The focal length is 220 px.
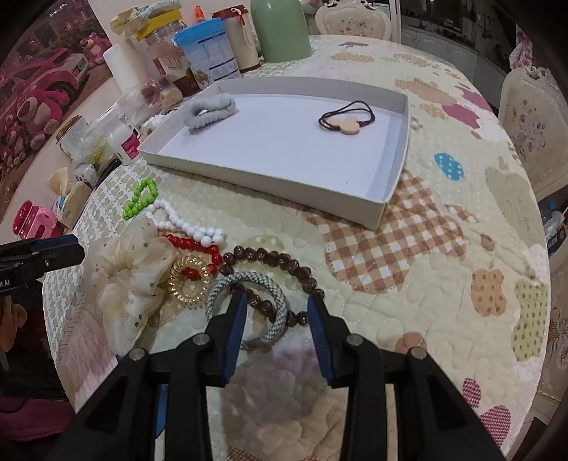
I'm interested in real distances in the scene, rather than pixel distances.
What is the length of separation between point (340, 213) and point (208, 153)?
186 millimetres

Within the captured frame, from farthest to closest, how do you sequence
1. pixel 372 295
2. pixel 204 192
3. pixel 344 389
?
pixel 204 192 → pixel 372 295 → pixel 344 389

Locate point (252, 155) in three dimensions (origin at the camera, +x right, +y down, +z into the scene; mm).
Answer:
(-24, -98, 228)

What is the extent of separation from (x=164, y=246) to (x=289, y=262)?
0.334 feet

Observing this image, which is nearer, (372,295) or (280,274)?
(372,295)

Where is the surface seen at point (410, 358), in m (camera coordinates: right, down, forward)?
(0.051, 0.043, 0.060)

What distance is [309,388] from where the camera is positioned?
0.12m

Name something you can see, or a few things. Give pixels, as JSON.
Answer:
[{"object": "woven ring", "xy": [280, 304]}]

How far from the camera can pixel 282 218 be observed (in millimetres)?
183

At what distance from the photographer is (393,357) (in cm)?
6.6

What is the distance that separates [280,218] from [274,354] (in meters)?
0.11

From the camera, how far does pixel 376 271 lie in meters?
0.14

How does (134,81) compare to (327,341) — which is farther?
(134,81)

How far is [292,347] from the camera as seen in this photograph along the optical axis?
5.26 inches

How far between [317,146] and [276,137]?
0.05 meters

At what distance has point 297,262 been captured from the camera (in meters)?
0.16

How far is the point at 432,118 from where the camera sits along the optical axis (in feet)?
0.69

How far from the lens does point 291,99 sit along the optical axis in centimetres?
27.7
